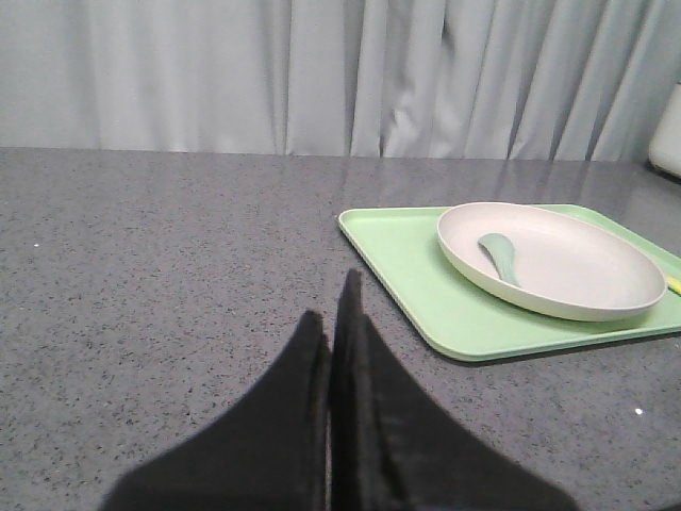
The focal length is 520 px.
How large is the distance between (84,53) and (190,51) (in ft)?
0.427

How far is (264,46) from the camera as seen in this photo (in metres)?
0.731

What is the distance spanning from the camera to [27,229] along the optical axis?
1.638 feet

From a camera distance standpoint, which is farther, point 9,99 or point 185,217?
point 9,99

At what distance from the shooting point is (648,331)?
0.462 m

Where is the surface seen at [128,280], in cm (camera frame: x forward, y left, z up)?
(44.4, 18.0, -4.1)

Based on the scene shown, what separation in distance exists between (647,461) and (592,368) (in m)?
0.089

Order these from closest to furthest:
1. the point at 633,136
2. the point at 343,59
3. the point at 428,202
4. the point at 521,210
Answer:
the point at 521,210 < the point at 428,202 < the point at 343,59 < the point at 633,136

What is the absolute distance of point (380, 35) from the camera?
0.764 metres

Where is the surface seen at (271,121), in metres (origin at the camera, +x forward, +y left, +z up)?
(0.785, 0.105, 0.165)

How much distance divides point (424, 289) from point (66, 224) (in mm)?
356

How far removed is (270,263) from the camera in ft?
1.640

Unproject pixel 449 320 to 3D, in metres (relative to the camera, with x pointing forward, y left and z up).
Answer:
(0.447, -0.092, -0.076)

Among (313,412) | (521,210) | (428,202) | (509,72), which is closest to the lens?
(313,412)

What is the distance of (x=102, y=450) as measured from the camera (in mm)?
292

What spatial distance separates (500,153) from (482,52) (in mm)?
193

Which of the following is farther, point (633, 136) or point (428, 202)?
point (633, 136)

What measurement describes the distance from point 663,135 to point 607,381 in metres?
0.738

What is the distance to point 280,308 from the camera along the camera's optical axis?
43.5 cm

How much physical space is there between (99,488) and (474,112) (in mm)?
789

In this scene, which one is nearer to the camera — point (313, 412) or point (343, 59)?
point (313, 412)

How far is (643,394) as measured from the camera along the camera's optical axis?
15.62 inches

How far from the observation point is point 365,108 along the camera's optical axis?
817mm
